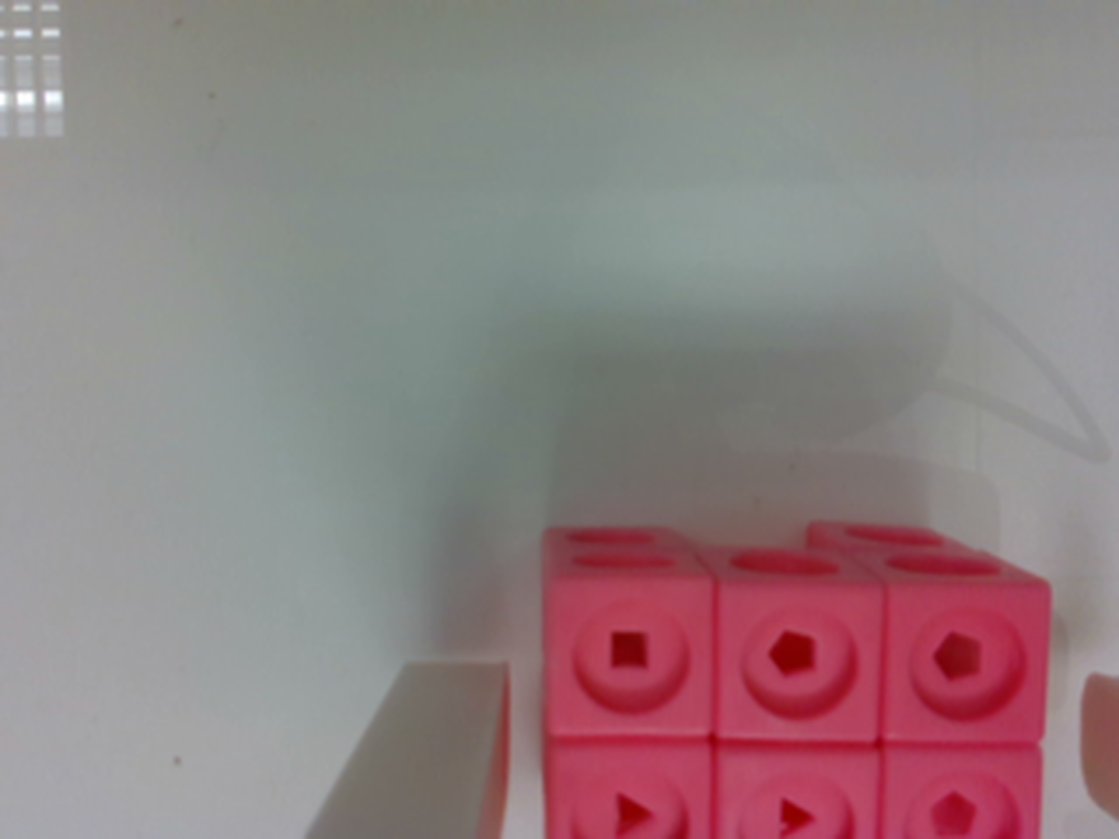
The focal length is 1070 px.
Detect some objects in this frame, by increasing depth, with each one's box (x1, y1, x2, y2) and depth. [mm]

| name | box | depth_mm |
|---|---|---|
| pink plastic cube | [546, 528, 713, 738] | 126 |
| pink plastic cube | [546, 738, 710, 839] | 126 |
| pink plastic cube | [713, 741, 881, 839] | 127 |
| pink plastic cube | [860, 549, 1053, 745] | 128 |
| pink plastic cube | [703, 549, 881, 741] | 128 |
| pink plastic cube | [881, 745, 1042, 839] | 129 |
| pink plastic cube | [804, 521, 965, 552] | 152 |

